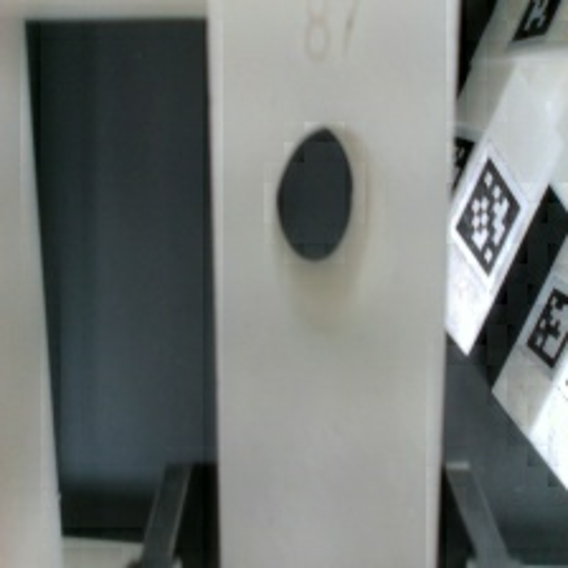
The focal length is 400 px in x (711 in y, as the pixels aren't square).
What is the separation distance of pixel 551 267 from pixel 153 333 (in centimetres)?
19.4

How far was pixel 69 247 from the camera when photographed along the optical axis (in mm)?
183

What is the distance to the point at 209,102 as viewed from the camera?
17.8cm

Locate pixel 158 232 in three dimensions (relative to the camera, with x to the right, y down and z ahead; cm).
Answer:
(-5.9, -1.2, 18.4)

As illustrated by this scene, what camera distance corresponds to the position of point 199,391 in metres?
0.194

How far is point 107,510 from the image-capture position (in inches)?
7.84

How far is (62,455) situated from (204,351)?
0.075 meters

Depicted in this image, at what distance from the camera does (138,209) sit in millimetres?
182

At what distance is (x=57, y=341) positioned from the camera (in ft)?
0.616

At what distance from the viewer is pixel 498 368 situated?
0.201 m

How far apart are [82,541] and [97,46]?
13.3 centimetres

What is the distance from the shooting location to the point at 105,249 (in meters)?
0.184

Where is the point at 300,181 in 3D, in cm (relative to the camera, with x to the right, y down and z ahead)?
(0.6, -2.5, 18.4)

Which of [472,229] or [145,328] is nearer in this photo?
[472,229]

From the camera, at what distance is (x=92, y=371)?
191mm

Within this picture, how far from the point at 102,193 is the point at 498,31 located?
6.99 inches

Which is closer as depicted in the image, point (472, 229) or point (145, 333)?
point (472, 229)

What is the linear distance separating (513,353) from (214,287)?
0.149 meters

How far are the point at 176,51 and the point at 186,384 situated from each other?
8.6 centimetres

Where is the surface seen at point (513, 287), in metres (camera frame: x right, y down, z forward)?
(0.110, 0.002, 0.197)

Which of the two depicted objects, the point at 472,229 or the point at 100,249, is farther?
the point at 100,249
